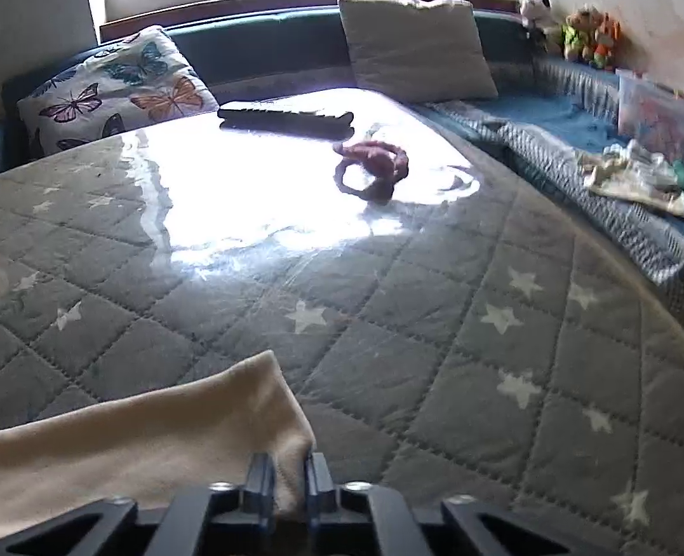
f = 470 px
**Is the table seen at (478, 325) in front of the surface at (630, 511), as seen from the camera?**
no

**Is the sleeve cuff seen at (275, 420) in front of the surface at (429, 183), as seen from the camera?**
yes

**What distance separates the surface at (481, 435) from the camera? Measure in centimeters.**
approx. 18.1 centimeters

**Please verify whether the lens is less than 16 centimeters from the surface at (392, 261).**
no

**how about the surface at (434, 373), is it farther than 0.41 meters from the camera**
no

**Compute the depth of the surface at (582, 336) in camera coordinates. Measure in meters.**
approx. 0.229 meters

